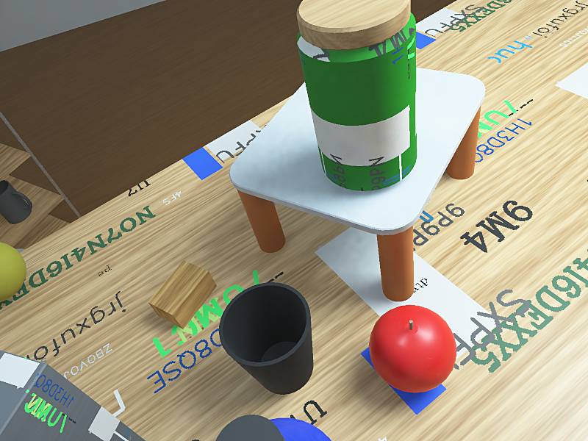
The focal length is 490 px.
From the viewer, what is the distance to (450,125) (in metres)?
0.428

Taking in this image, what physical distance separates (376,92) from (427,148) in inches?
4.48

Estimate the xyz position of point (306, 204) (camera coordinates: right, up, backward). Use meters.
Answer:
(0.010, 0.013, -0.398)

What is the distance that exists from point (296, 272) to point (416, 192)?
0.521ft

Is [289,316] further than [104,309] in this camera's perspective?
No

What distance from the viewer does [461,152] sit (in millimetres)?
500

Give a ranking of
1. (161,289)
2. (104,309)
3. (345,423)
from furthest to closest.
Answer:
(104,309), (161,289), (345,423)

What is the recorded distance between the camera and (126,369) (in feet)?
1.486

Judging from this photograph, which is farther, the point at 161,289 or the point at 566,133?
the point at 566,133

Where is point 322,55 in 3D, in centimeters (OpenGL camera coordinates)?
(1.8, 10.5, -31.0)

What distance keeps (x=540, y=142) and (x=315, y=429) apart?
1.436 ft

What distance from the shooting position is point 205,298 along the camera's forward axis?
19.12 inches

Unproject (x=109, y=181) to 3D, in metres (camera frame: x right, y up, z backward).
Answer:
(-0.678, 0.142, -1.796)

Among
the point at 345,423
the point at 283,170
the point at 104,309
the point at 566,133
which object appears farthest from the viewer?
the point at 566,133

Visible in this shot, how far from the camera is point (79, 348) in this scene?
47.8 centimetres

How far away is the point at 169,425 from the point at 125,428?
0.422 feet

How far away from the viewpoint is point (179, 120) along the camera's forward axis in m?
1.976

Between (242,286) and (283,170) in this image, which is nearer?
(283,170)

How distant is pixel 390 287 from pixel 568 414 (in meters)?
0.160

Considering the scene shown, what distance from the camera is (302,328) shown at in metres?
0.405

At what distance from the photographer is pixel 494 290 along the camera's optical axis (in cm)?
43.3

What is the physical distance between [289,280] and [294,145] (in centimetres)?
13.3

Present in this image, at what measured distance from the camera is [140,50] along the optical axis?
246.0cm
